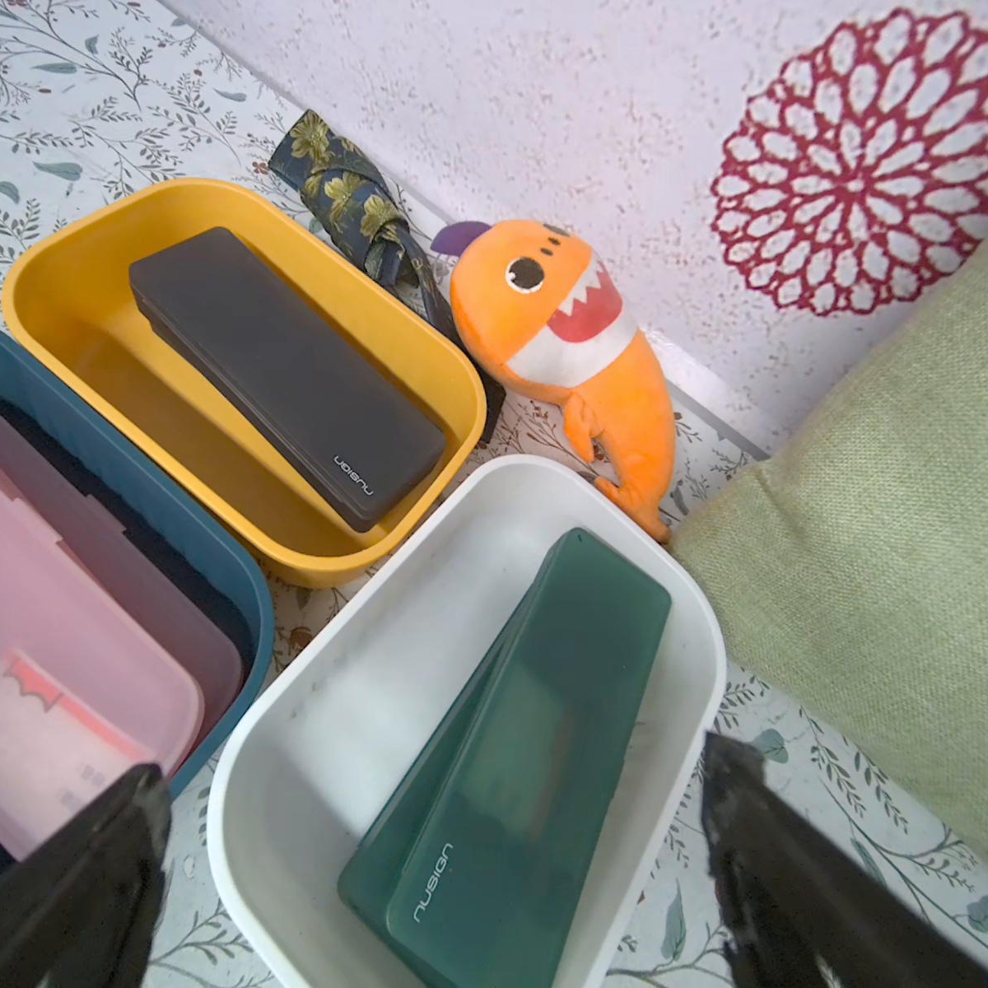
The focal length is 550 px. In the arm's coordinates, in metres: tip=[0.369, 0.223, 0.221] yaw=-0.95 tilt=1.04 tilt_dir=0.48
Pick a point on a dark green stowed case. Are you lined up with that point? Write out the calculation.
Dark green stowed case: pixel (462, 879)
Where the gripper would land, going straight down: (336, 834)
Offset right in the picture ≈ 0.048 m
Offset up in the picture ≈ -0.015 m
Picture right, in the arm's axes = (cos(yaw), sin(yaw)) = (cos(-0.95), sin(-0.95)) = (0.582, -0.813)
Picture up, in the arm's axes = (-sin(yaw), cos(yaw)) = (0.813, 0.582)
Move = offset right · picture right + offset up · picture up = 0.048 · (0.582, -0.813) + (-0.015) · (0.813, 0.582) = (0.016, -0.048) m
New position = tip + move = (0.369, 0.223) + (0.016, -0.048) = (0.385, 0.175) m
Length of the move = √(0.016² + (-0.048)²) = 0.051 m
Lined up (within 0.02 m)? 0.051 ≥ 0.02, so no
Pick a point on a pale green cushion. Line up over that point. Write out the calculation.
Pale green cushion: pixel (967, 567)
Where the gripper would land, going straight down: (336, 834)
Offset right in the picture ≈ 0.275 m
Offset up in the picture ≈ 0.103 m
Picture right, in the arm's axes = (cos(yaw), sin(yaw)) = (cos(-0.95), sin(-0.95)) = (0.582, -0.813)
Picture up, in the arm's axes = (-sin(yaw), cos(yaw)) = (0.813, 0.582)
Move = offset right · picture right + offset up · picture up = 0.275 · (0.582, -0.813) + 0.103 · (0.813, 0.582) = (0.244, -0.164) m
New position = tip + move = (0.369, 0.223) + (0.244, -0.164) = (0.613, 0.059) m
Length of the move = √(0.244² + (-0.164)²) = 0.294 m
Lined up to begin with (within 0.02 m)? 0.294 ≥ 0.02, so no
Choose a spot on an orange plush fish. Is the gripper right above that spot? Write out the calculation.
Orange plush fish: pixel (550, 331)
Where the gripper would land, going straight down: (336, 834)
Offset right in the picture ≈ 0.101 m
Offset up in the picture ≈ 0.257 m
Picture right, in the arm's axes = (cos(yaw), sin(yaw)) = (cos(-0.95), sin(-0.95)) = (0.582, -0.813)
Picture up, in the arm's axes = (-sin(yaw), cos(yaw)) = (0.813, 0.582)
Move = offset right · picture right + offset up · picture up = 0.101 · (0.582, -0.813) + 0.257 · (0.813, 0.582) = (0.268, 0.067) m
New position = tip + move = (0.369, 0.223) + (0.268, 0.067) = (0.637, 0.290) m
Length of the move = √(0.268² + 0.067²) = 0.276 m
Lined up (within 0.02 m)? 0.276 ≥ 0.02, so no
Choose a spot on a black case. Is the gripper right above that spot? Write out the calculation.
Black case: pixel (303, 385)
Where the gripper would land, going straight down: (336, 834)
Offset right in the picture ≈ -0.044 m
Offset up in the picture ≈ 0.200 m
Picture right, in the arm's axes = (cos(yaw), sin(yaw)) = (cos(-0.95), sin(-0.95)) = (0.582, -0.813)
Picture up, in the arm's axes = (-sin(yaw), cos(yaw)) = (0.813, 0.582)
Move = offset right · picture right + offset up · picture up = -0.044 · (0.582, -0.813) + 0.200 · (0.813, 0.582) = (0.137, 0.152) m
New position = tip + move = (0.369, 0.223) + (0.137, 0.152) = (0.506, 0.375) m
Length of the move = √(0.137² + 0.152²) = 0.205 m
Lined up (within 0.02 m)? 0.205 ≥ 0.02, so no
